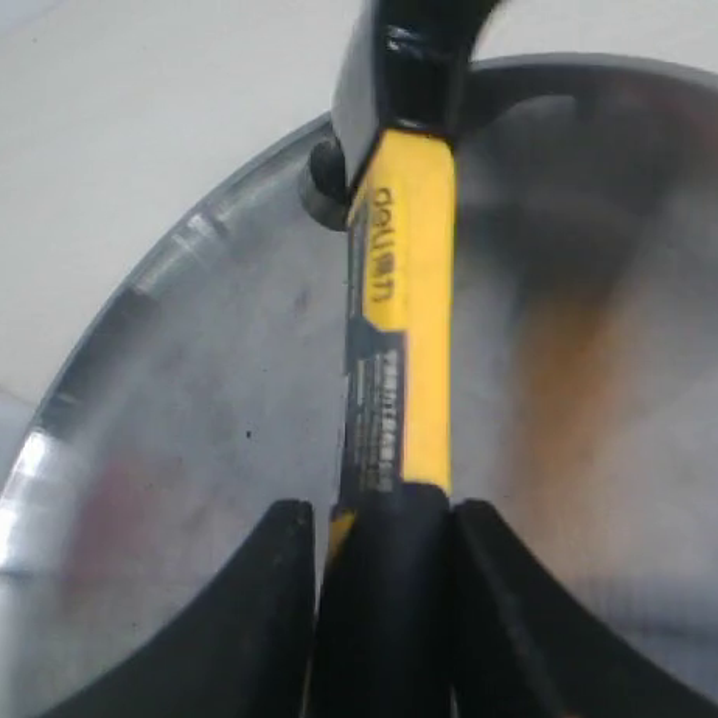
From where this photo was taken, how far away is the plate located at x=659, y=311? -> 15.4 cm.
Please give the horizontal and the vertical move that line up the jaws with the plate located at x=659, y=311. -> Right: 5.6 cm / up: 2.5 cm.
Camera-to-hammer located at x=403, y=311 range? -> 10.8 cm.
by how far is the hammer located at x=403, y=311 above or below the gripper axis in the wrist cam image -> Up: 4.0 cm.
